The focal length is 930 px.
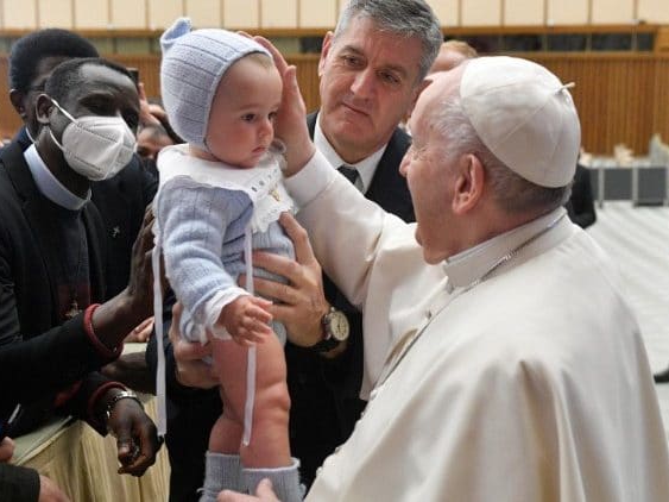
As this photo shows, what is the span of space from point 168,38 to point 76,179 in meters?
0.70

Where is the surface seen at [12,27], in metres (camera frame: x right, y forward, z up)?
(-7.55, 22.08, 5.22)

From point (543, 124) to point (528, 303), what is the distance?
0.37m

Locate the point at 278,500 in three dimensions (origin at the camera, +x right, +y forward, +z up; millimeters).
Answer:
(-121, 2018, -538)

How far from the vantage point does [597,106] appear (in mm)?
22940

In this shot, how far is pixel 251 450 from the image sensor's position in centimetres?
207

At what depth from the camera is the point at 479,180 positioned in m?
1.86

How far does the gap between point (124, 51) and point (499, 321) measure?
2212 cm

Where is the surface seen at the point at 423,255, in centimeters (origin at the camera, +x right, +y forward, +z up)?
(21, 214, -1)

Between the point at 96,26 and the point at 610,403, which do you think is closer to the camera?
the point at 610,403

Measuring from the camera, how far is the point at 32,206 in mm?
2600

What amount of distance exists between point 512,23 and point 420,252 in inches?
824

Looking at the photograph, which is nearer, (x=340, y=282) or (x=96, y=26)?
(x=340, y=282)

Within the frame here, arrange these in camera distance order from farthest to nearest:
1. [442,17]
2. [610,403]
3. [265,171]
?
1. [442,17]
2. [265,171]
3. [610,403]

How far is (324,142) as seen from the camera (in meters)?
2.73

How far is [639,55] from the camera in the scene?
2241cm

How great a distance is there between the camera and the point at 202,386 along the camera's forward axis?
2.17m

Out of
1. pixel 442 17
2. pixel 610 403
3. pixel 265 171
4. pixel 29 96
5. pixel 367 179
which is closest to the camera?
pixel 610 403

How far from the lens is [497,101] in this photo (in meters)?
1.85

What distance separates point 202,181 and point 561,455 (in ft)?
3.05

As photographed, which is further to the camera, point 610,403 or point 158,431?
point 158,431

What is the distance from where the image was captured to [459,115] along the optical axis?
1.89 m

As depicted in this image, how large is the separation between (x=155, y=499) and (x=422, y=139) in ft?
6.06
